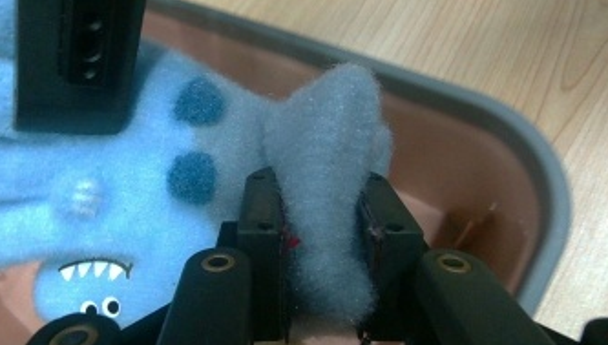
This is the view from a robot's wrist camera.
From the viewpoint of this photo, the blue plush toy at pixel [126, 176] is 10.6 cm away.
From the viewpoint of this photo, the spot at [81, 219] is 10.3 cm away.
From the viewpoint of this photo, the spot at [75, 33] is 7.9 cm away.
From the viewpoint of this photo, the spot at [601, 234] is 18.5 cm away.
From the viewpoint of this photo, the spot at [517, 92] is 22.0 cm away.
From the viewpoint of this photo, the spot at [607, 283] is 17.6 cm away.
